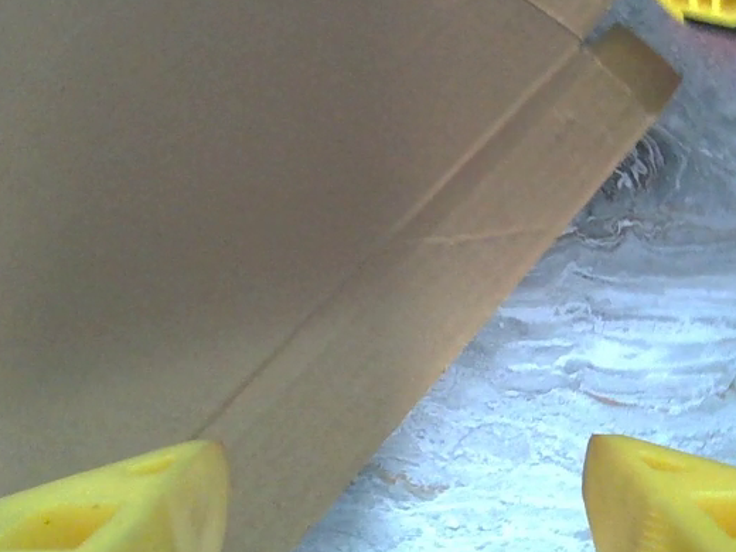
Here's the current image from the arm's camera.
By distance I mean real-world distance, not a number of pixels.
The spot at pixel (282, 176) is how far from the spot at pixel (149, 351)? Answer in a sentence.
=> The spot at pixel (149, 351) and the spot at pixel (282, 176) sit about 8.3 centimeters from each other.
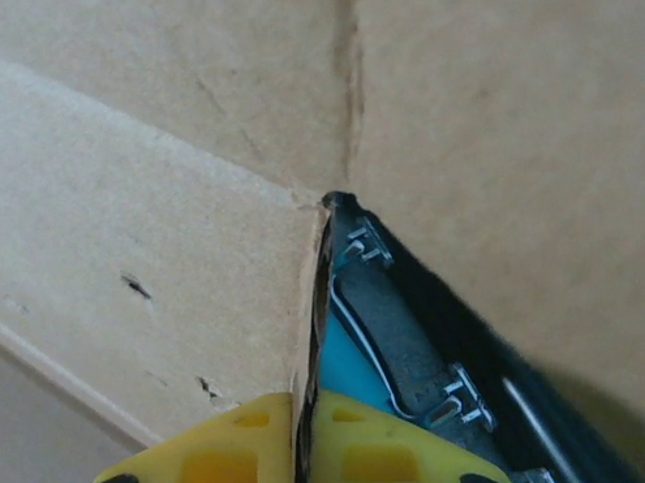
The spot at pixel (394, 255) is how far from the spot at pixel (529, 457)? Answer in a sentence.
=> The spot at pixel (529, 457) and the spot at pixel (394, 255) sit about 11.1 centimeters from each other.
